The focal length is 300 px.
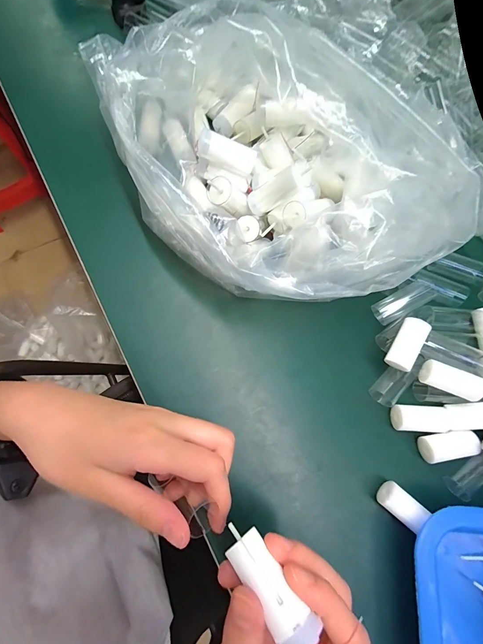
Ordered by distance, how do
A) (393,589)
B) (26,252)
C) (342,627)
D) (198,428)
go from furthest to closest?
(26,252), (393,589), (198,428), (342,627)

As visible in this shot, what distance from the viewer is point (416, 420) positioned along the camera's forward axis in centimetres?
25.4

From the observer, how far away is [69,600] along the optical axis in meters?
0.244

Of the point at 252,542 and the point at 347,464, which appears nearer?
the point at 252,542

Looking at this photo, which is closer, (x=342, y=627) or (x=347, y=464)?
(x=342, y=627)

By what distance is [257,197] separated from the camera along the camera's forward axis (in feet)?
0.855

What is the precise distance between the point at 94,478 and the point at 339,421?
19.0cm

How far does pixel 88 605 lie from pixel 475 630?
1.028ft

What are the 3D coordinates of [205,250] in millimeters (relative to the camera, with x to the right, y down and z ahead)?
(-28, -53, 233)

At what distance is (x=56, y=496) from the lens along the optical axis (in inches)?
11.93

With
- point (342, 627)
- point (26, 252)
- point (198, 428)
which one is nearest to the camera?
point (342, 627)

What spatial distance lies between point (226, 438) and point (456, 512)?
0.178 meters

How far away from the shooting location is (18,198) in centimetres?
101.3

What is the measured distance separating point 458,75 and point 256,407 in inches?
16.70

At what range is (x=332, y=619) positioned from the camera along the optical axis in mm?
129

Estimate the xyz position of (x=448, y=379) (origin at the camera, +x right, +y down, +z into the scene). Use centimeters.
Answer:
(16.1, 4.7, 24.6)

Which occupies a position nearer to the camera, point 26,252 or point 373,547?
point 373,547

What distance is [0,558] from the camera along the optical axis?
0.698 feet

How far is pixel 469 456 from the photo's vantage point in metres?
0.250

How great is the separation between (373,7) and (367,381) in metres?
0.289

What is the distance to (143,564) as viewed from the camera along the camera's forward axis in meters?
0.351

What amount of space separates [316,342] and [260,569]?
0.586 ft

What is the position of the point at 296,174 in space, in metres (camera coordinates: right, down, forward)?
(0.040, -0.108, 0.236)
